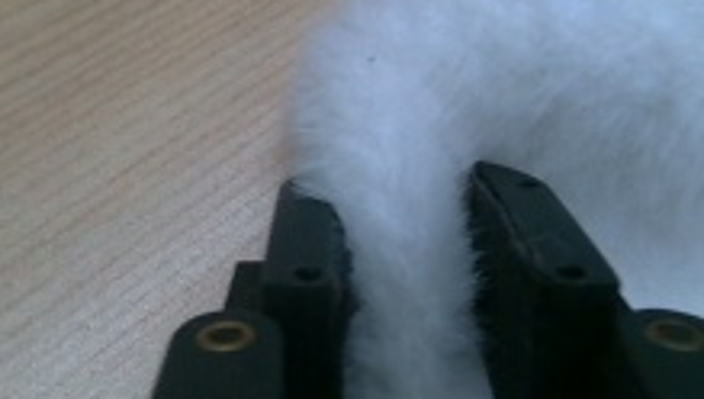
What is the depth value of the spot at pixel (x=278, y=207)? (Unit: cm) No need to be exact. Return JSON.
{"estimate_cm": 9}
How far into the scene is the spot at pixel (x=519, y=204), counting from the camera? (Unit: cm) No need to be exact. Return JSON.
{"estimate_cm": 9}
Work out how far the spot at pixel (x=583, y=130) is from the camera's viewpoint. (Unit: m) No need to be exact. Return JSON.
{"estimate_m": 0.10}
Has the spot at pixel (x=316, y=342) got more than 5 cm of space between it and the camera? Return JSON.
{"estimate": true}
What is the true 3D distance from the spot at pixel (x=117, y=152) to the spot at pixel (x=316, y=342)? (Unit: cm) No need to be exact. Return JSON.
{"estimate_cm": 6}
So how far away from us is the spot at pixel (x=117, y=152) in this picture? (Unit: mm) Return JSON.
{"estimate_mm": 114}
